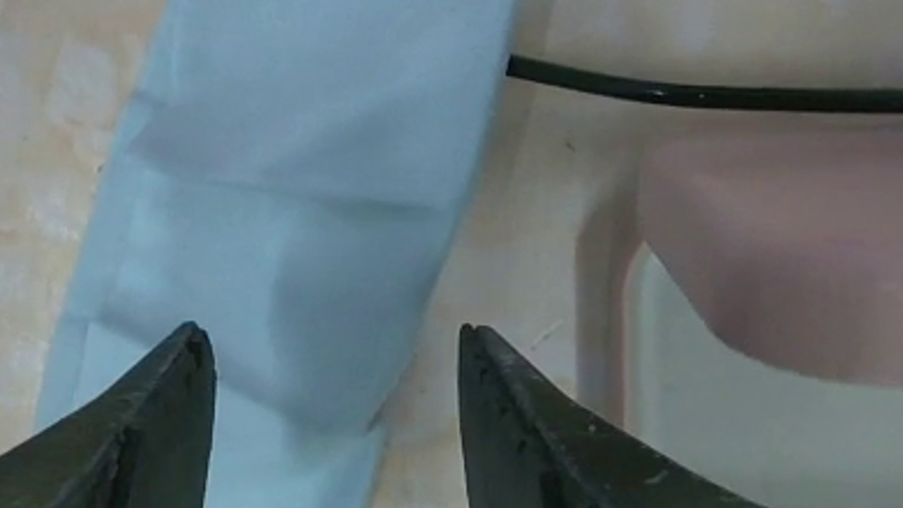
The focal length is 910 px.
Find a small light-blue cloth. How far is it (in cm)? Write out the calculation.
Position in the image: (289, 174)
Edges: (104, 177), (432, 283)
Apparent size = sqrt((432 - 104)^2 + (283 - 177)^2) = 345 px
Real size: about 6.7 cm
Depth = focal length * real size / apparent size = 910 * 6.7 / 345 = 17.7 cm
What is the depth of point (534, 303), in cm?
17.2
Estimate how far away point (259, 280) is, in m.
0.170
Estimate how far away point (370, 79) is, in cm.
16.6
